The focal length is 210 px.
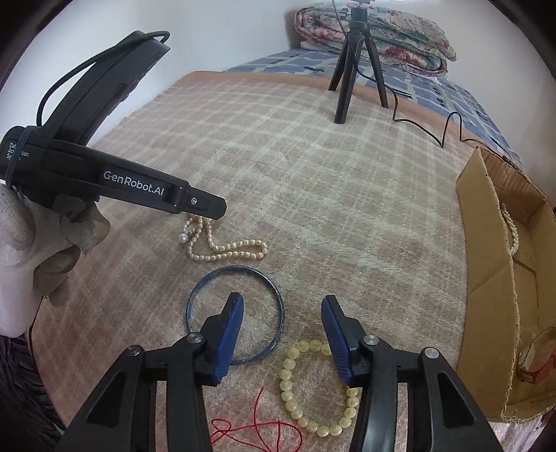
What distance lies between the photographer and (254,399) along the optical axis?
4.24 inches

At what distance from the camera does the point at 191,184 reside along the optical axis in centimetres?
20.5

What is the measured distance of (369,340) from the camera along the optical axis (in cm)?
7.6

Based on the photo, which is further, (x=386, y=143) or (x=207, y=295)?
(x=386, y=143)

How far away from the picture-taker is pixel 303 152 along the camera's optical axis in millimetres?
220

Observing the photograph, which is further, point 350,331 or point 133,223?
point 133,223

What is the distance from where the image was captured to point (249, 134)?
0.246m

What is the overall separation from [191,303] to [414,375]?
0.143 metres

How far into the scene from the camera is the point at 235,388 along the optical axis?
111 mm

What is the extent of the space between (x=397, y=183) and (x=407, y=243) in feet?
0.242

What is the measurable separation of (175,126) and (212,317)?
12.84 inches

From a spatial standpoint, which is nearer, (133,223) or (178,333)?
(178,333)

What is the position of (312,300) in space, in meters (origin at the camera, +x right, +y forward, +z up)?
(0.022, 0.139, -0.039)

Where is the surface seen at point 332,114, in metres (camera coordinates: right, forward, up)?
(0.078, 0.272, 0.189)

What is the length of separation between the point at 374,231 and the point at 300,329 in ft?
0.318

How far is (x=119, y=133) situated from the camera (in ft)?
1.030

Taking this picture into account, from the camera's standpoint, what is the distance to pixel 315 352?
0.400ft

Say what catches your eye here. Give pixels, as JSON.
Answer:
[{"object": "cardboard box", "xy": [486, 264]}, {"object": "blue bangle", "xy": [282, 312]}, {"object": "watch", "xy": [535, 361]}, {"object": "pearl strand", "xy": [512, 228]}, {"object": "black tripod", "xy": [351, 62]}, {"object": "black cable", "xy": [444, 128]}]
